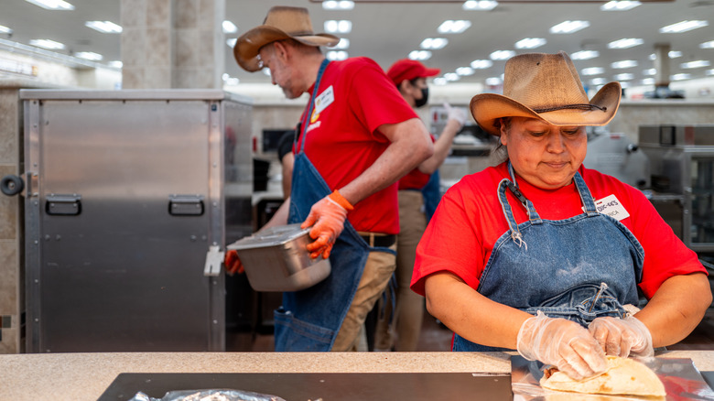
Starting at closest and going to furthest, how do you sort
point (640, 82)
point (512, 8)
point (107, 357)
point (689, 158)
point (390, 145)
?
1. point (107, 357)
2. point (390, 145)
3. point (689, 158)
4. point (512, 8)
5. point (640, 82)

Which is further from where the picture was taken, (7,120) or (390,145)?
(7,120)

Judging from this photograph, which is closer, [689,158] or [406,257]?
[406,257]

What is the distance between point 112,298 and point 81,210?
0.38 meters

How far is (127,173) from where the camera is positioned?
258 centimetres

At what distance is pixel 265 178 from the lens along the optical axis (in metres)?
4.79

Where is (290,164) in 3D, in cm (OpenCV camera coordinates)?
(-37, -20, 349)

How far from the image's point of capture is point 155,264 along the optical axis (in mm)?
2619

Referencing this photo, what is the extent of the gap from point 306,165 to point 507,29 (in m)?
11.9

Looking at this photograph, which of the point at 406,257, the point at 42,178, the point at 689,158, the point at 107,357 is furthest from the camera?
the point at 689,158

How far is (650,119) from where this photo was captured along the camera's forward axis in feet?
20.0

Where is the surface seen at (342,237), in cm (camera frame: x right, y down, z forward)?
(-5, 13, 218)

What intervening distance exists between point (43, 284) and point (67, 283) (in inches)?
3.9

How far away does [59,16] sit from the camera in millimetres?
3109

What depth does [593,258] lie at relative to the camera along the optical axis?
4.74 feet

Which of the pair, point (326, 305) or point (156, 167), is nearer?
point (326, 305)

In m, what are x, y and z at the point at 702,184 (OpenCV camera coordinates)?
(2.69, -0.12, 4.90)

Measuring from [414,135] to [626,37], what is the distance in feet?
45.3

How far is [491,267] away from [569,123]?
0.37 metres

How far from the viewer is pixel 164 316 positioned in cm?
265

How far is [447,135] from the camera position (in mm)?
3867

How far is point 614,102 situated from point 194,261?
1.77 m

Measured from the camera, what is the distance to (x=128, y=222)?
2.60 m
